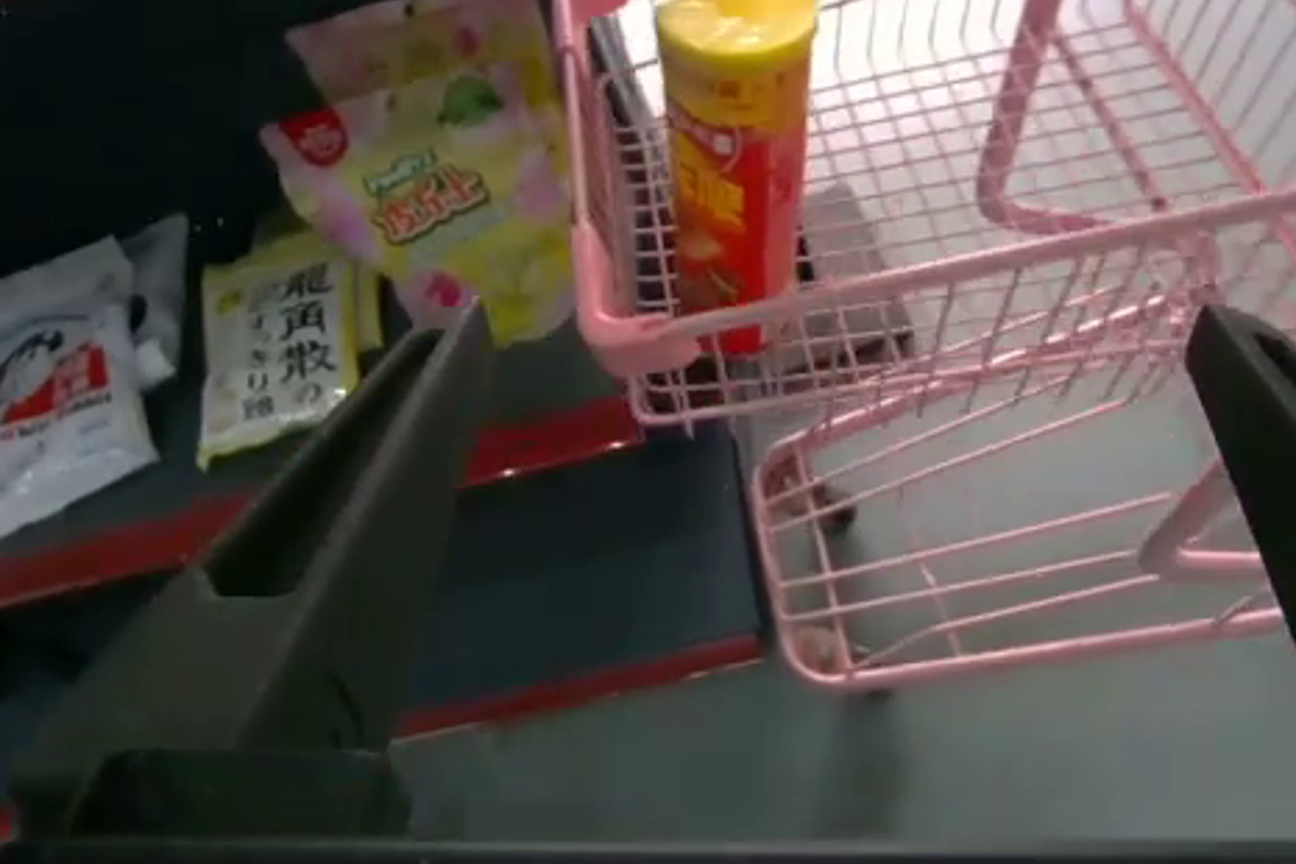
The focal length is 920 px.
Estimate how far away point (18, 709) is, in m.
1.055
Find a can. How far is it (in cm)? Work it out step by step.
Position in the image: (734, 140)
Opposite edges: (670, 133), (806, 133)
Size in the image = 806 - 670 = 136 px
True size: about 6.1 cm
Depth = focal length * true size / size in the image = 920 * 6.1 / 136 = 41.3 cm
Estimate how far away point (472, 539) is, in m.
1.047
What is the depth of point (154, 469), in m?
0.689
